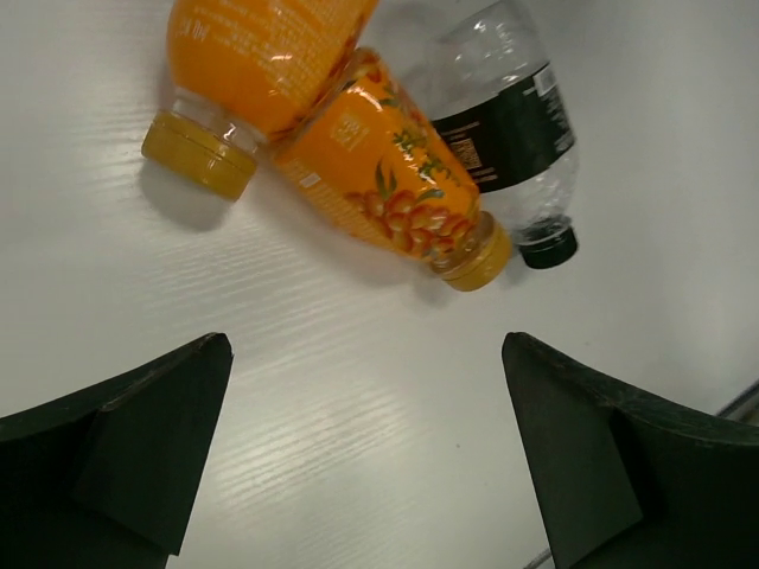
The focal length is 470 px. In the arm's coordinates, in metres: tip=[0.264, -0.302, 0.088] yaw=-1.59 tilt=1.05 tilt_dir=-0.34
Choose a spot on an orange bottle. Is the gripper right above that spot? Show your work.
Orange bottle: at (254, 64)
Spot straight below the gripper: (292, 338)
Error right in the picture ≈ -0.034 m
Error up in the picture ≈ 0.090 m
Picture right, in the arm's axes = (cos(yaw), sin(yaw)) = (cos(-1.59), sin(-1.59)) = (-0.019, -1.000)
Picture up, in the arm's axes = (-sin(yaw), cos(yaw)) = (1.000, -0.019)
Move = error right × picture right + error up × picture up = -0.034 × (-0.019, -1.000) + 0.090 × (1.000, -0.019) = (0.091, 0.032) m
New position = tip + move = (0.264, -0.302) + (0.091, 0.032) = (0.355, -0.270) m
Distance to move = √(0.091² + 0.032²) = 0.096 m
Lined up (within 0.02 m)? 0.096 ≥ 0.02, so no
